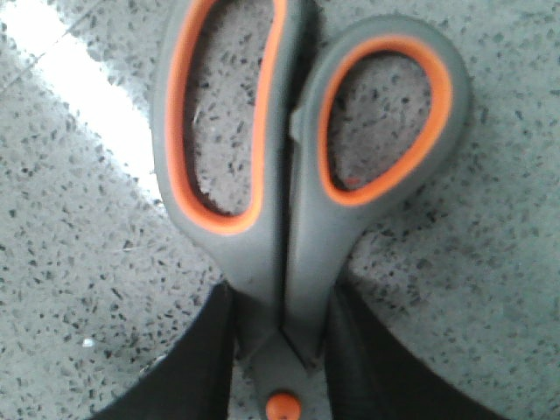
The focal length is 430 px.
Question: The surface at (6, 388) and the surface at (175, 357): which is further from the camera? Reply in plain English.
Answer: The surface at (6, 388) is farther.

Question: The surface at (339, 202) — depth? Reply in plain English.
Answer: The depth is 11.0 centimetres.

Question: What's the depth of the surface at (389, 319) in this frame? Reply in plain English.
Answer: Close to 12.8 centimetres.

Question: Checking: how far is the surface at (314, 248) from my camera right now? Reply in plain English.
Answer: Somewhere near 11.3 centimetres.

